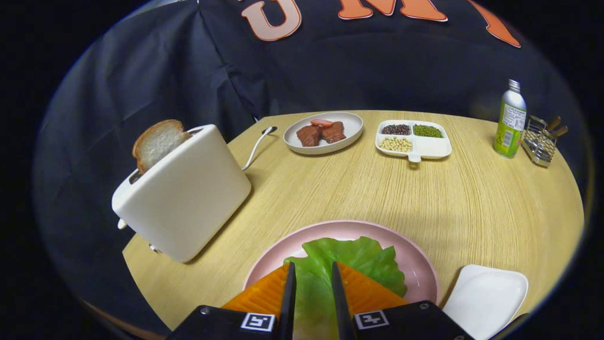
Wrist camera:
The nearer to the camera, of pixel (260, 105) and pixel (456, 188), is pixel (456, 188).
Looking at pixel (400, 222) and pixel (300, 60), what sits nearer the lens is pixel (400, 222).
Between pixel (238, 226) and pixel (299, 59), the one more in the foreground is pixel (238, 226).
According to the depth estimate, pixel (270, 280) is 4.2 in from the camera.
